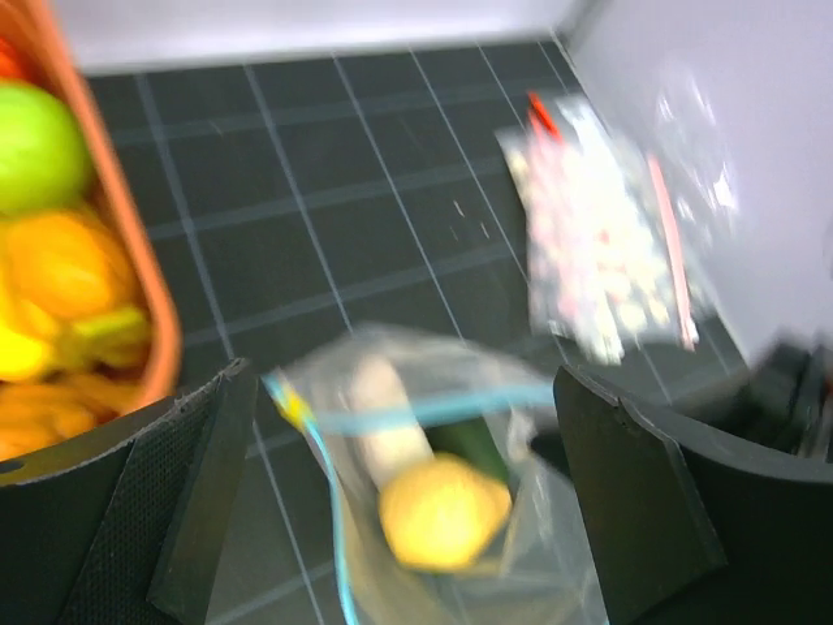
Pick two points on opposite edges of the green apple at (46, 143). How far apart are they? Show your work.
Actual size ~ 7.2 cm
Endpoints: (46, 93), (46, 207)
Apparent size = 207 - 93 = 114 px
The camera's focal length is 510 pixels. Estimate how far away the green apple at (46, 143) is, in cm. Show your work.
Distance = focal length * actual size / apparent size = 510 * 7.2 / 114 = 32.2 cm
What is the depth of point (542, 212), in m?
0.571
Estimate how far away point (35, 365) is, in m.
0.302
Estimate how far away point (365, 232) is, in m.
0.527
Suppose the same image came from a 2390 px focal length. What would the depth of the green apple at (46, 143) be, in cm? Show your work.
Distance = focal length * actual size / apparent size = 2390 * 7.2 / 114 = 150.9 cm
